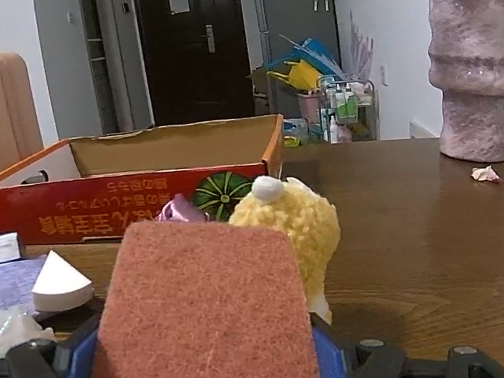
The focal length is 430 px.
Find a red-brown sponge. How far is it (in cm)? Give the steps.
Position in the image: (203, 353)
Edge pixels: (98, 335), (310, 332)
Apparent size = √((310 - 98)² + (335 - 332)²) = 212 px
True size ≈ 6.2 cm
Distance from the camera = focal length · true size / apparent size = 430 · 6.2 / 212 = 12.6 cm
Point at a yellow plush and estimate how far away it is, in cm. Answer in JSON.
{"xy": [287, 206], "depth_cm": 18.5}
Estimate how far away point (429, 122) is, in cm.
124.1
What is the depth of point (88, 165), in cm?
64.3
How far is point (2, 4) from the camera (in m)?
2.475
